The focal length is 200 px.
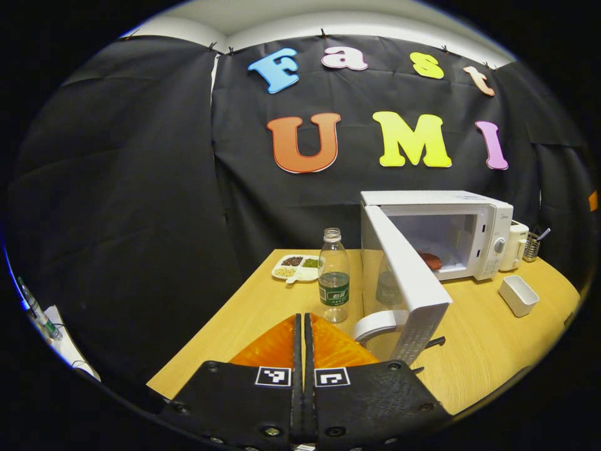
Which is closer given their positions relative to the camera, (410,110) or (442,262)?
(442,262)

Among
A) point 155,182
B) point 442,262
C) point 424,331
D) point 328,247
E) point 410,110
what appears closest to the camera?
point 424,331

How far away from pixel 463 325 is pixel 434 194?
0.411 metres

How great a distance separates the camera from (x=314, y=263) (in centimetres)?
61.7

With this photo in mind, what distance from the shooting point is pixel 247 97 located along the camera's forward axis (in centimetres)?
72.3

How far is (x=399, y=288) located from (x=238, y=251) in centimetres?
84.9

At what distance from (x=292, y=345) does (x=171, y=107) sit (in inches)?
36.62

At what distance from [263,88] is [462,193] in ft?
3.095

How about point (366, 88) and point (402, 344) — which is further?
point (366, 88)

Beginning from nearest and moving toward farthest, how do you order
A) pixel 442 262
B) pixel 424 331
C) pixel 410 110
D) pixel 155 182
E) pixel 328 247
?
pixel 424 331 → pixel 328 247 → pixel 442 262 → pixel 155 182 → pixel 410 110

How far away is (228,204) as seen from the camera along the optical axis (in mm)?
831

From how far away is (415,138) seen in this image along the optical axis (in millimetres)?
674

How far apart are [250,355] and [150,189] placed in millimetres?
735

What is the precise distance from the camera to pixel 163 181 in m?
0.599

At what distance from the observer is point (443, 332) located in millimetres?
261

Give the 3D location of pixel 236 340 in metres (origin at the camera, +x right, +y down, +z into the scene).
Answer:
(-0.128, 0.253, 0.317)

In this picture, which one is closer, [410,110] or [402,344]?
[402,344]

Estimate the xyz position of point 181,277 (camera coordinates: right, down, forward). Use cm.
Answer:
(-47.5, 22.9, 67.3)

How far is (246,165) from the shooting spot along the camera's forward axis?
0.792 meters

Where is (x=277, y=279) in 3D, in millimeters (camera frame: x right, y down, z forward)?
(-67, 175, 557)

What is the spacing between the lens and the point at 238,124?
75.3cm

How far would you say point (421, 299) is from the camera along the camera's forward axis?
0.304 feet

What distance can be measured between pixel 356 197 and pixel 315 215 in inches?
7.23
